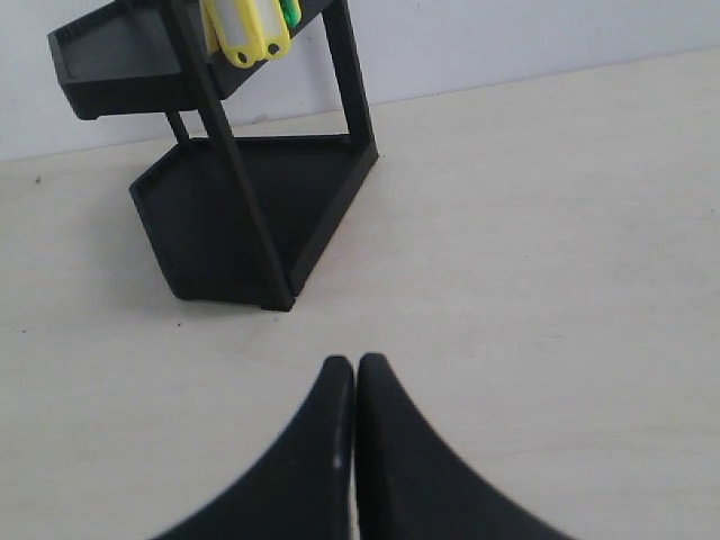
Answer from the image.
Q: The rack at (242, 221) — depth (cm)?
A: I'd say 37.6 cm.
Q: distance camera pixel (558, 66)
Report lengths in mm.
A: I'd estimate 620 mm.
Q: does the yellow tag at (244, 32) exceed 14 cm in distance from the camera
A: yes
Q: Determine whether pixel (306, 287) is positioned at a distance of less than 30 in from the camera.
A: yes
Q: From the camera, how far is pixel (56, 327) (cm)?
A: It's 44.8 cm away.
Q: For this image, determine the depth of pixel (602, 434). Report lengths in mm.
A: It's about 284 mm away.
